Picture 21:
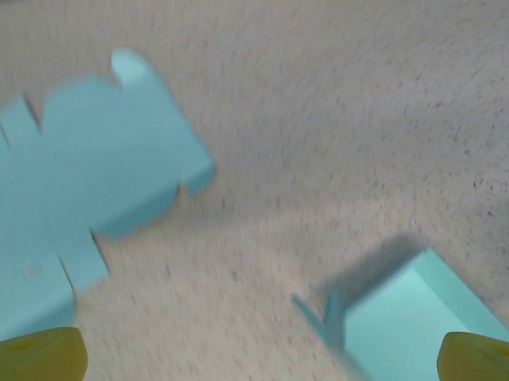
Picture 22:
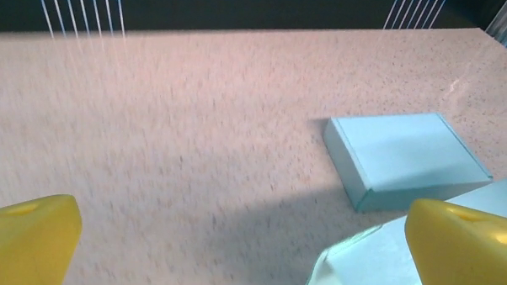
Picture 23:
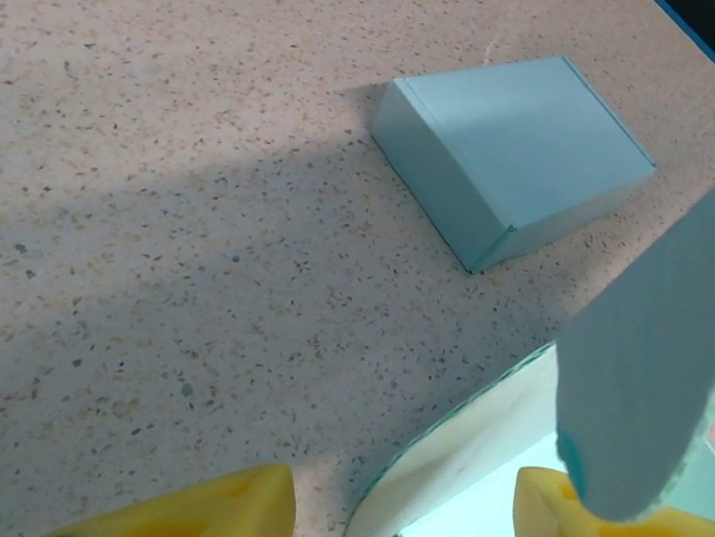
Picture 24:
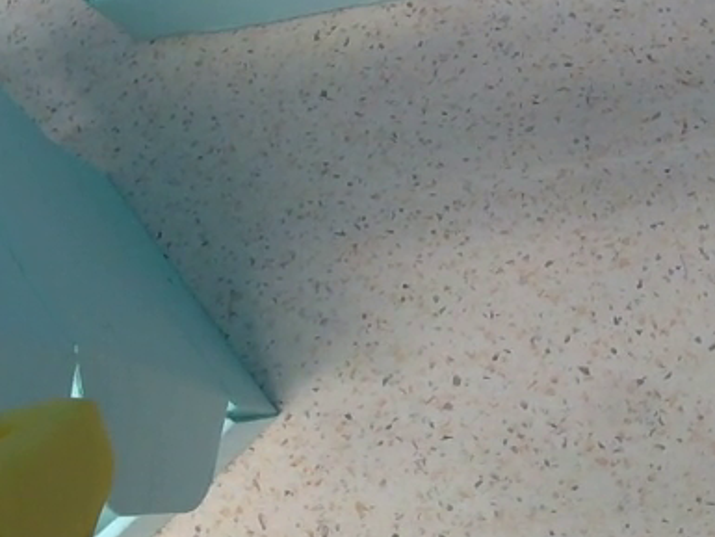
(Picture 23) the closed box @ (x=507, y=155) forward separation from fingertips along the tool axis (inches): 8.1
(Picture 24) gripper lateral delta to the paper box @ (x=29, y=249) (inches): left: 4.5
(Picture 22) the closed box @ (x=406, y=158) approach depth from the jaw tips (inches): 8.8
